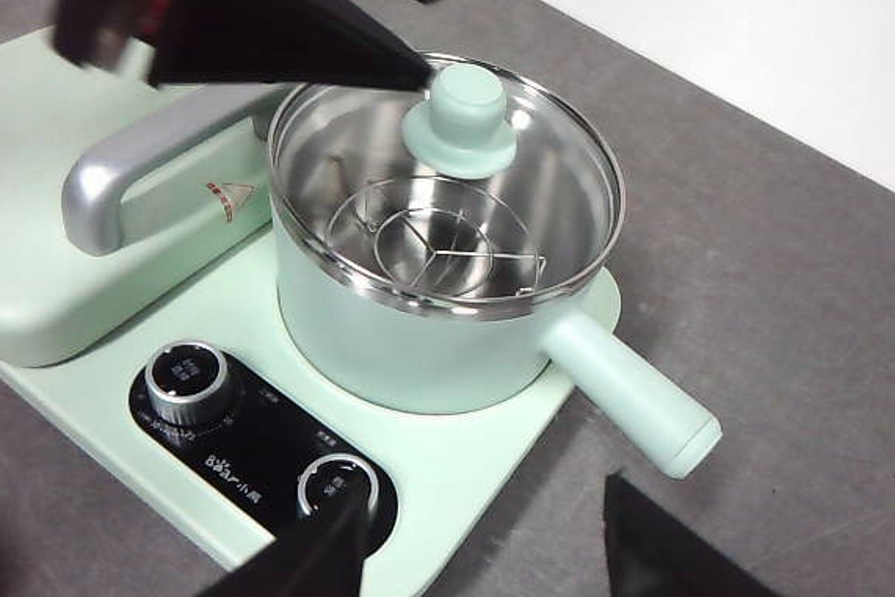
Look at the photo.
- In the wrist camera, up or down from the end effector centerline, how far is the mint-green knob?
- 46 mm up relative to the gripper axis.
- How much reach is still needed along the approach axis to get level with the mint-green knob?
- Something like 179 mm.
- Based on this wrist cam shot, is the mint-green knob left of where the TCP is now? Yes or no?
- Yes
